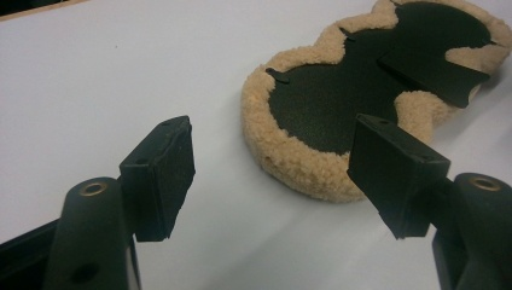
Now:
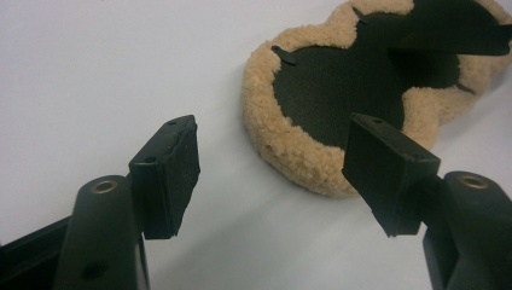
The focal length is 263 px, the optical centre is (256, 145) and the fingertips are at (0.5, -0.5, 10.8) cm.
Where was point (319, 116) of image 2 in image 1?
[314, 126]
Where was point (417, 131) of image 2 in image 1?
[410, 131]
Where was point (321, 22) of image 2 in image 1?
[311, 43]
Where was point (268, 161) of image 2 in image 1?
[269, 172]
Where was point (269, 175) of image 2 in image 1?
[272, 186]
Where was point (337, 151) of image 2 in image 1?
[333, 156]
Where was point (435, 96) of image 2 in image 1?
[426, 97]
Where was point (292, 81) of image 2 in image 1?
[287, 97]
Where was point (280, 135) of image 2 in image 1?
[277, 146]
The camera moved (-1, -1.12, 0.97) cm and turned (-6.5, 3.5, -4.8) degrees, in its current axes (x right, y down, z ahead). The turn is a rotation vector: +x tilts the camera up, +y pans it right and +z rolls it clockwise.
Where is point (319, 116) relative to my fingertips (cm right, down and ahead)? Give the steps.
In image 1: (314, 126)
Lens distortion: small
Without the rotation = (314, 126) rotated by (6.5, -3.5, 4.8) degrees = (301, 100)
Parallax in x = 301 - 319 = -18 px
Pixels from centre = 301 - 256 = 45 px
Depth = (focal length * move right - pixels from centre * move ahead) / parallax = (263 * (-1) - 45 * 0.97) / (-18) = (-263 - 43.65) / (-18) = -306.65 / (-18) = 17.0 cm
Right of the camera = (x - centre x) * depth / focal length = (319 - 256) * 17.0 / 263 = 4.1 cm
Down from the camera = (y - centre y) * depth / focal length = (116 - 145) * 17.0 / 263 = -1.9 cm
From the fingertips = (right, down, depth) - fingertips = (4.1, -1.9, 17.0) - (0.5, -0.5, 10.8) = (3.6, -1.4, 6.2) cm
Between the fingers? no
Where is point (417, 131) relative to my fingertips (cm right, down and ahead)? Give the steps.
In image 1: (410, 131)
Lens distortion: small
Without the rotation = (410, 131) rotated by (6.5, -3.5, 4.8) degrees = (392, 114)
Parallax in x = 392 - 417 = -25 px
Pixels from centre = 392 - 256 = 136 px
Depth = (focal length * move right - pixels from centre * move ahead) / parallax = (263 * (-1) - 136 * 0.97) / (-25) = (-263 - 131.92) / (-25) = -394.92 / (-25) = 15.8 cm
Right of the camera = (x - centre x) * depth / focal length = (417 - 256) * 15.8 / 263 = 9.7 cm
Down from the camera = (y - centre y) * depth / focal length = (131 - 145) * 15.8 / 263 = -0.8 cm
From the fingertips = (right, down, depth) - fingertips = (9.7, -0.8, 15.8) - (0.5, -0.5, 10.8) = (9.2, -0.3, 5.0) cm
Between the fingers? no
